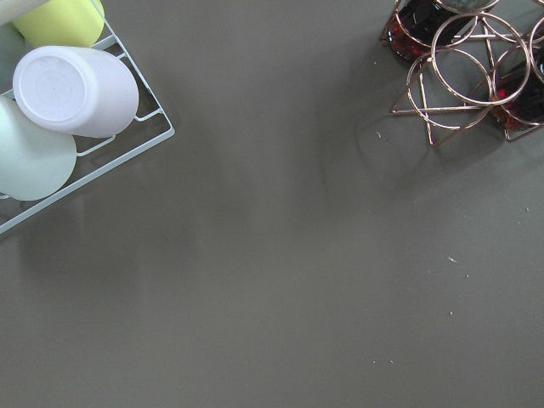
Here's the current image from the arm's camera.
The spot at x=99, y=113: more than 410 millimeters from the lens or not?

no

Tell me the distance from the viewpoint to the spot at x=387, y=21. Use mm.

about 462 millimeters

Depth of the spot at x=50, y=16 from the viewer (mm)?

about 318 millimeters

